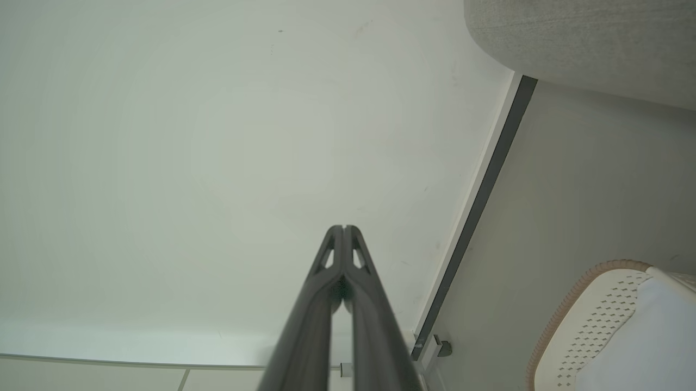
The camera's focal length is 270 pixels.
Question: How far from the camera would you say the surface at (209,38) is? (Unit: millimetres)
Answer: around 530 millimetres

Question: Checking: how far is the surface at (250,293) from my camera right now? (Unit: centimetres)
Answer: around 92.8 centimetres

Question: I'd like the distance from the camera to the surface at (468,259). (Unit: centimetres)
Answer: around 86.3 centimetres

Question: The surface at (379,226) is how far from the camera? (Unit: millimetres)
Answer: around 808 millimetres

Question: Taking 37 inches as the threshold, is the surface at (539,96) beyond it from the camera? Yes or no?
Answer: no

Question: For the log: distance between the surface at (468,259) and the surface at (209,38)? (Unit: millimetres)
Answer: around 907 millimetres

